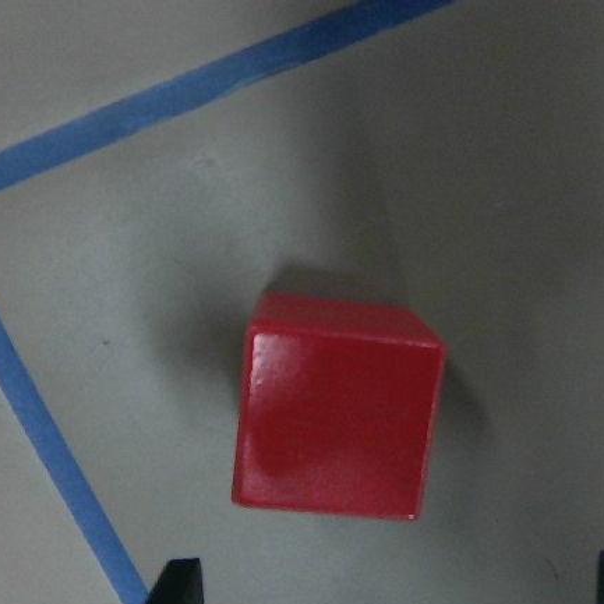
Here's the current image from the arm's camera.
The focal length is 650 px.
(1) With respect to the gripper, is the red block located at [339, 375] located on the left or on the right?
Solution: left
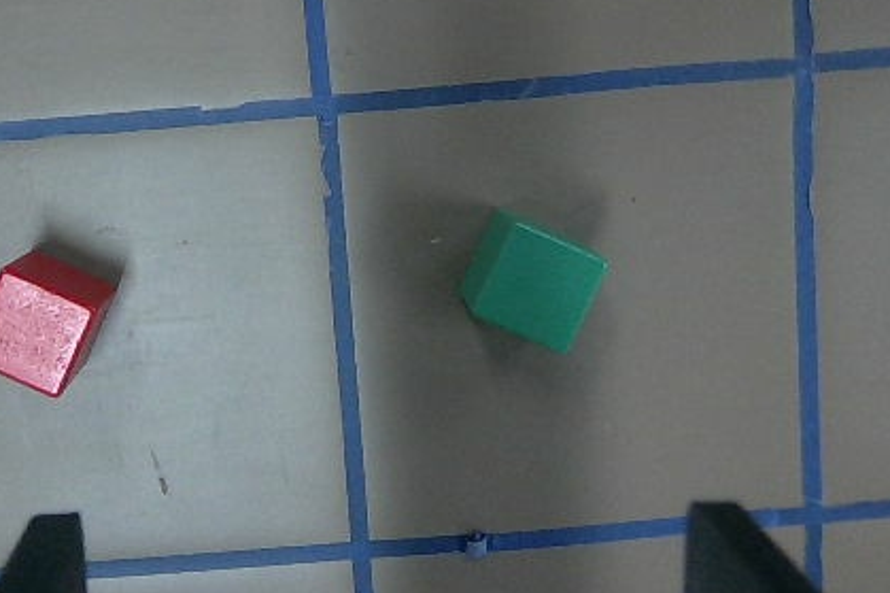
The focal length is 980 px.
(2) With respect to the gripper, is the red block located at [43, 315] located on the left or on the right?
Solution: left
